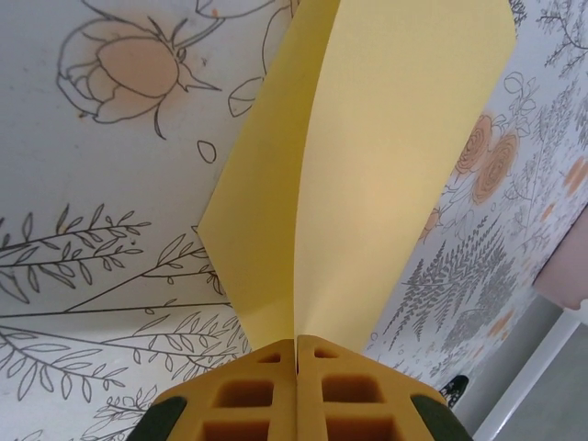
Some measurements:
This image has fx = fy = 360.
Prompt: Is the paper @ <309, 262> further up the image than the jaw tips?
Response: Yes.

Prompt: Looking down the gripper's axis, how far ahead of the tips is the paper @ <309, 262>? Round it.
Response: About 0.02 meters along the axis.

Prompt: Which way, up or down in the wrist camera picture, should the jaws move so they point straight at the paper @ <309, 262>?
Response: Nudge it up.

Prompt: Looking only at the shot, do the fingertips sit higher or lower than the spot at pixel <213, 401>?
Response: In the shot, the fingertips appear higher than the spot at pixel <213, 401>.

